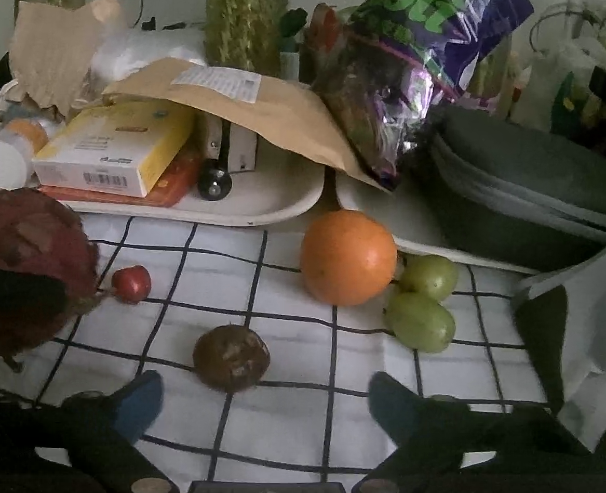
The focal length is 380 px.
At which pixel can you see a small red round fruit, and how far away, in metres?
[132, 284], 0.196 metres

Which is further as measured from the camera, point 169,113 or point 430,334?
point 169,113

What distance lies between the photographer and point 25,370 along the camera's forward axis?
0.516ft

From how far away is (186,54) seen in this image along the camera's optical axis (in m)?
0.324

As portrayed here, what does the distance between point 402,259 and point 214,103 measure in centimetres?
15.1

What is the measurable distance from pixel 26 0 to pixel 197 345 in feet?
1.447

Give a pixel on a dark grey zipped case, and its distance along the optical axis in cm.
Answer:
(526, 186), 19.9 cm

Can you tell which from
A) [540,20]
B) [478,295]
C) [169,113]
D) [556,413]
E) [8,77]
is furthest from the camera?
[540,20]

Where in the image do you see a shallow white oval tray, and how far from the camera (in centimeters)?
(272, 210), 26.5 centimeters

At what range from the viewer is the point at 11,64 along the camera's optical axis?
23.5cm

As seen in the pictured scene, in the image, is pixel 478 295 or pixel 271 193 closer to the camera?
pixel 478 295

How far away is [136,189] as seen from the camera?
0.260m

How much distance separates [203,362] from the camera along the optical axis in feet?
0.544

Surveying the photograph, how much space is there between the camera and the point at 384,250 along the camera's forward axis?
19.4 cm

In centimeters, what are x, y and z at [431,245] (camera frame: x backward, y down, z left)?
(-24.4, -0.2, -8.4)

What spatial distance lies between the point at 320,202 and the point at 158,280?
130mm

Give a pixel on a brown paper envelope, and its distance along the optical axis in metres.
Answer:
(246, 108), 0.232 metres

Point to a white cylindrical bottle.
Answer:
[4,163]

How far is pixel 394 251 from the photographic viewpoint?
0.652ft

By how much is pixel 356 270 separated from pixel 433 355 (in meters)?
0.063

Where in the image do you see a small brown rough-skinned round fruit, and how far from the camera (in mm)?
(231, 358), 164 mm

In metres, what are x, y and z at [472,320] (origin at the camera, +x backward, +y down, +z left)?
(-0.217, 0.042, -0.103)

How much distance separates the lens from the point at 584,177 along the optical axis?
0.218 m
